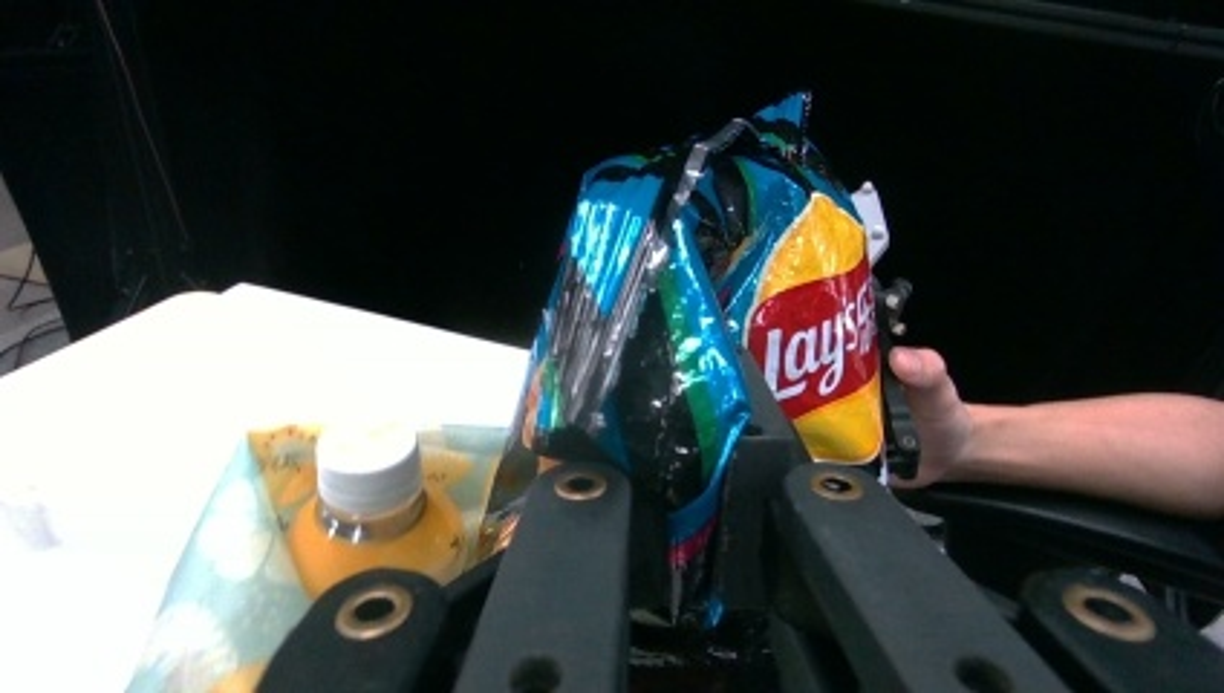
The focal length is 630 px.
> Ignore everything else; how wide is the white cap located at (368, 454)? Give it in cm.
2.8 cm
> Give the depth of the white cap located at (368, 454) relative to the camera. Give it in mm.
188 mm
